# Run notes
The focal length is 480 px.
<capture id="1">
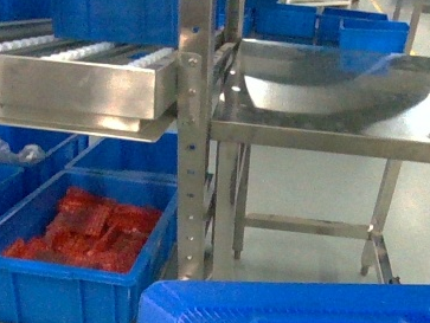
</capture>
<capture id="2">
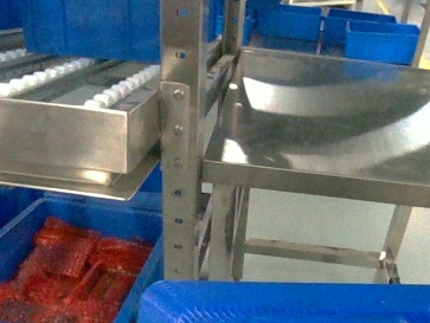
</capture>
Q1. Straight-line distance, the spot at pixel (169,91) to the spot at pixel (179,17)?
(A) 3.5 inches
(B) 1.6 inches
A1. (A) 3.5 inches

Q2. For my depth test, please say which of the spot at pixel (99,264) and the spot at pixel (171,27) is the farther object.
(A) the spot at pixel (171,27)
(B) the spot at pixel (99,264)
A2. (B) the spot at pixel (99,264)

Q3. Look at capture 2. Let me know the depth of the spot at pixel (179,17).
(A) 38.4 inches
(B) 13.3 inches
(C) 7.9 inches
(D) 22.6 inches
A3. (D) 22.6 inches

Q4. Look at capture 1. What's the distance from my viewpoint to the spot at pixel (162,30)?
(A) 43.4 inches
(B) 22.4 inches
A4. (A) 43.4 inches

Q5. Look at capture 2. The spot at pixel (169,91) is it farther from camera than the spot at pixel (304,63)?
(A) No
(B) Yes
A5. (A) No

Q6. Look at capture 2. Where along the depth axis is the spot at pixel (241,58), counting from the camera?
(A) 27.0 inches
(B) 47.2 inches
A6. (B) 47.2 inches

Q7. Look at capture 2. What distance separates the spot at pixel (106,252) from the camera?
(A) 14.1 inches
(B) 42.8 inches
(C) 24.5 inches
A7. (B) 42.8 inches

